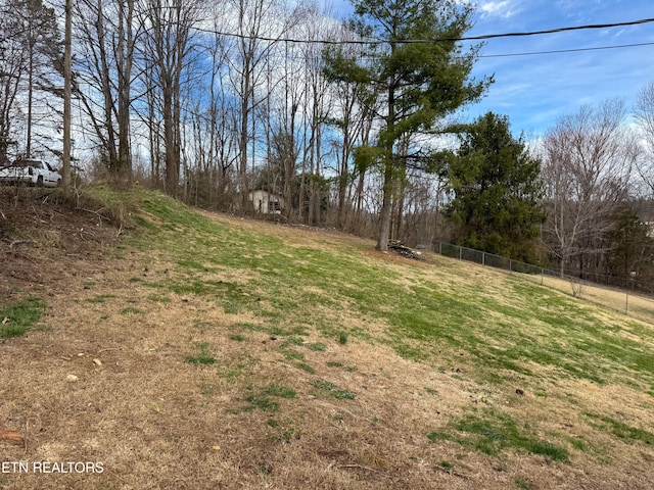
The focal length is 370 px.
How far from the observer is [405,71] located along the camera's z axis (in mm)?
13867

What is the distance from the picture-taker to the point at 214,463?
2.36m

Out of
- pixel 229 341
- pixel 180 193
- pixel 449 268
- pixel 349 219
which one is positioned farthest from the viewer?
pixel 349 219

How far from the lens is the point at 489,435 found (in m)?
3.54

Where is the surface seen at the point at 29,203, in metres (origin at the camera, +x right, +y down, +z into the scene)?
(-5.98, -0.83, 7.48)

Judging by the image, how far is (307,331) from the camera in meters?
5.62

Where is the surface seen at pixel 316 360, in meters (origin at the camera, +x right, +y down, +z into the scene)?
(-0.13, 1.42, 4.57)

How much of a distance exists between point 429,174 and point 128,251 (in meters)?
11.1

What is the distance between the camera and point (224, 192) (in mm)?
23078

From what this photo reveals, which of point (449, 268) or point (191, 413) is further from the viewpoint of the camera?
point (449, 268)

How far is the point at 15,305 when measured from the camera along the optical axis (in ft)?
14.1

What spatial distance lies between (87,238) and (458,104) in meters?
12.7

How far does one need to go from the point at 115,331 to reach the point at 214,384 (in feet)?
5.25

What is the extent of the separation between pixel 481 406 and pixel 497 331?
434 centimetres

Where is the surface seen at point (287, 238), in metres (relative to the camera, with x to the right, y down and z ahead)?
(-1.59, -0.27, 15.09)

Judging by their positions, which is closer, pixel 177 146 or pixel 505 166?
pixel 177 146

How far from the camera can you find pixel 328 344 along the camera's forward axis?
5289 mm

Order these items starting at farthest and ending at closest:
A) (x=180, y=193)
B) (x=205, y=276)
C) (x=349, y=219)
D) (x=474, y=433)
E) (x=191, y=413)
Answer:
(x=349, y=219)
(x=180, y=193)
(x=205, y=276)
(x=474, y=433)
(x=191, y=413)

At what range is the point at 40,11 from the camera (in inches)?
292

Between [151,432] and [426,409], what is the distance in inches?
103

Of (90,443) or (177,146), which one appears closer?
(90,443)

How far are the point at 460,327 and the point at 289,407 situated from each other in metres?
5.60

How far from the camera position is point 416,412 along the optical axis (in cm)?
374
